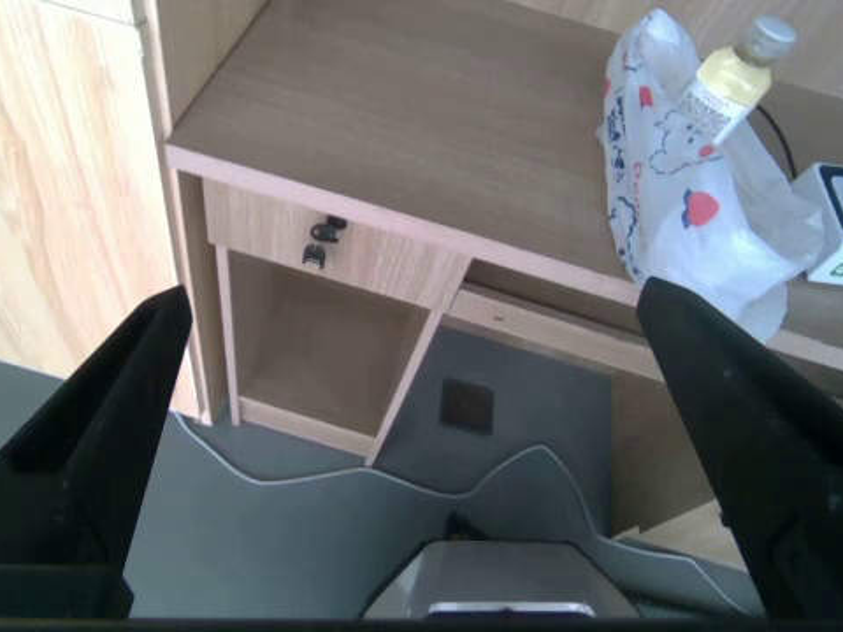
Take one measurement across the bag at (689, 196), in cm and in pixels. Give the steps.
Actual size ≈ 29.1 cm
Opposite edges: (604, 84), (783, 319)
Size in the image = √((783 − 604)² + (319 − 84)²) = 295 px
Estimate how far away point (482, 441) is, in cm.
119.8
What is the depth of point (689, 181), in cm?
45.0
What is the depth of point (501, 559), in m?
0.869
